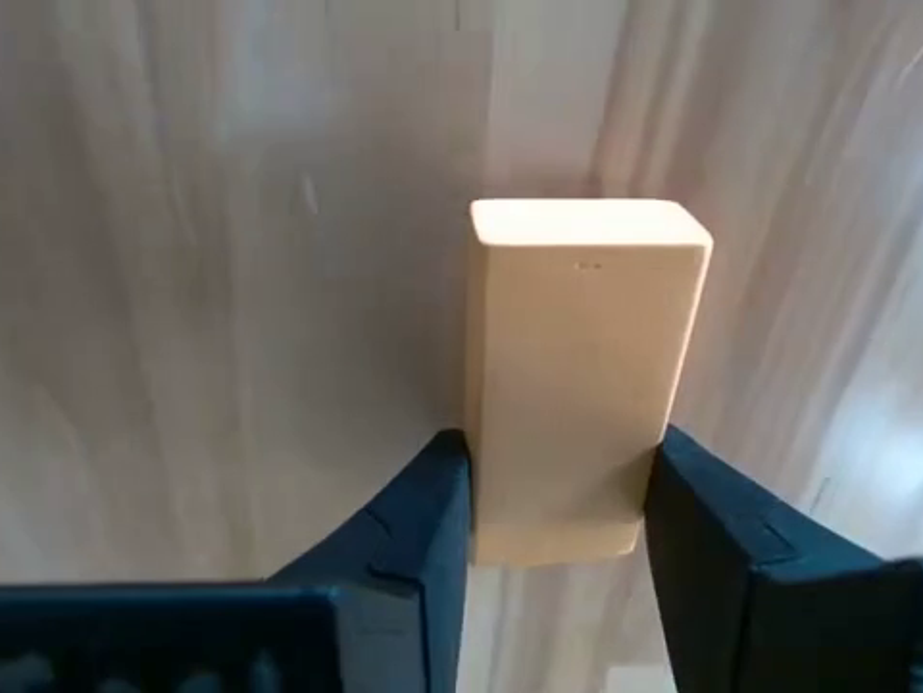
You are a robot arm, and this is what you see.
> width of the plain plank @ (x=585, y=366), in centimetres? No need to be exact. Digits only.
3
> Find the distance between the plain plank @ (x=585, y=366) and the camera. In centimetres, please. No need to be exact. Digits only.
9
